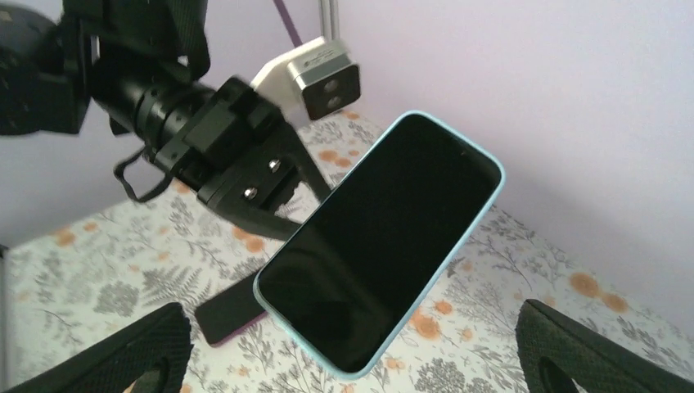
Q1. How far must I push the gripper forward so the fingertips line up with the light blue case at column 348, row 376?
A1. That'd be 42 mm.

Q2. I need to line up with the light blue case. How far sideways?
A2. Approximately 3 mm to the left.

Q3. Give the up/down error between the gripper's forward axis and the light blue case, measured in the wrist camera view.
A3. I'd say 74 mm down.

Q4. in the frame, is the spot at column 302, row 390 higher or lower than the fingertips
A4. The spot at column 302, row 390 is lower in the frame.

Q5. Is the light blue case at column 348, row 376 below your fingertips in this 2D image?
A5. Yes.

